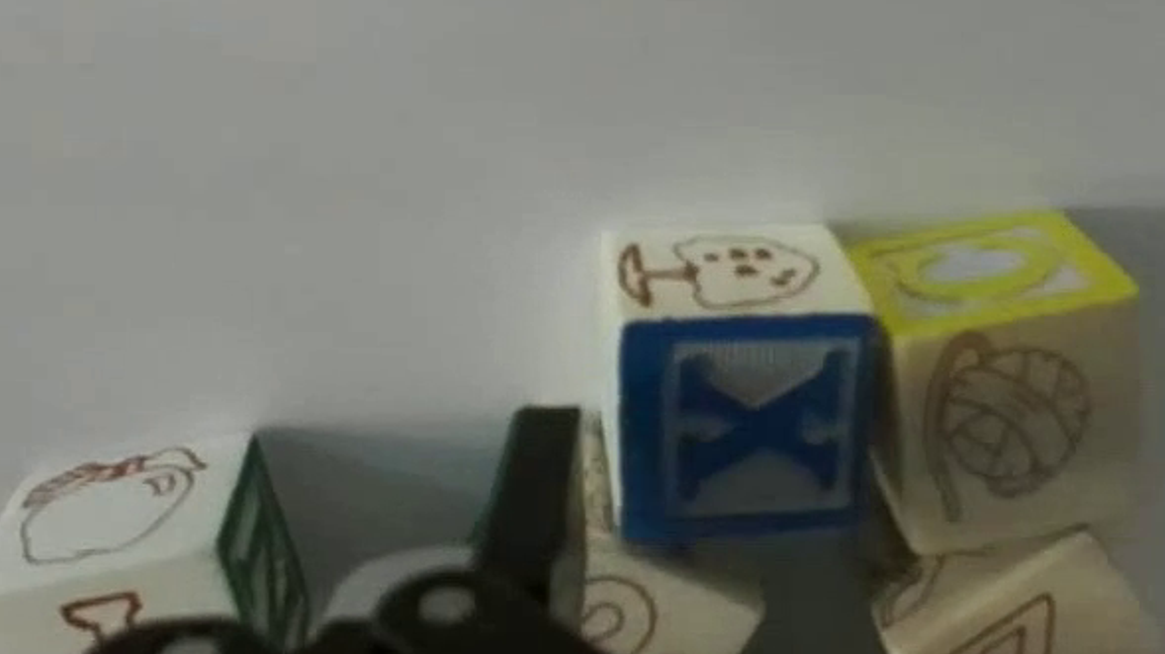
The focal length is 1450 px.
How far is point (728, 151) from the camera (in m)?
0.185
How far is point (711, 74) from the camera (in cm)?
18.1
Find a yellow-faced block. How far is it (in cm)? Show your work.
Position in the image: (1007, 429)
Edge pixels: (985, 220), (1025, 538)
Apparent size = √((1025 - 985)² + (538 - 220)²) = 321 px
Actual size ≈ 4.1 cm
Distance = focal length × actual size / apparent size = 1450 × 4.1 / 321 = 18.5 cm
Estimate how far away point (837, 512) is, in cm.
17.1
